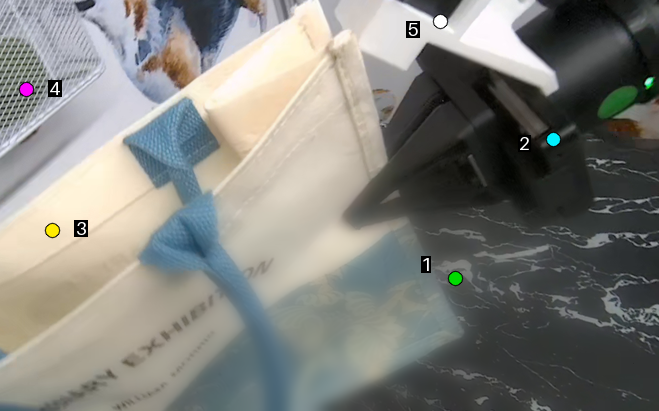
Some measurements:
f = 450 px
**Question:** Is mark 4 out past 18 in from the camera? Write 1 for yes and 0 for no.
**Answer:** 0

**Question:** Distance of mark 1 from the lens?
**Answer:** 22.3 in

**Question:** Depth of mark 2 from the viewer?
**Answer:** 8.3 in

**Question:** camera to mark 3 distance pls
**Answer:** 7.9 in

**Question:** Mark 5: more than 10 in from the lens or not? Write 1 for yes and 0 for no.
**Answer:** 0

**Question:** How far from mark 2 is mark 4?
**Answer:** 14.9 in

